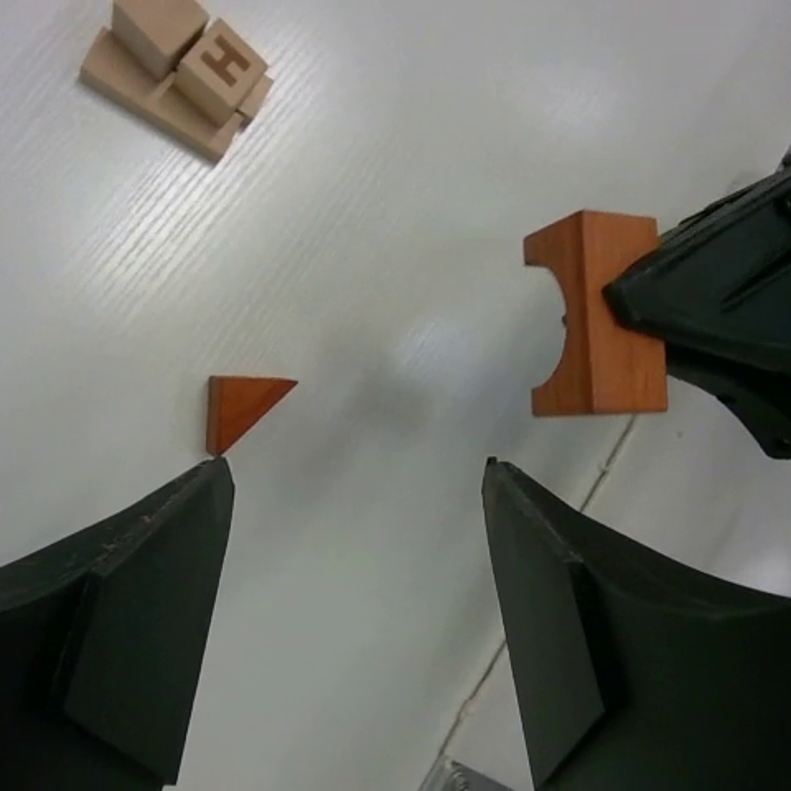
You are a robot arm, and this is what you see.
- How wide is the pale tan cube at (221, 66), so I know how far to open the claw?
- 3.8cm
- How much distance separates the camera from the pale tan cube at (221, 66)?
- 30.0cm
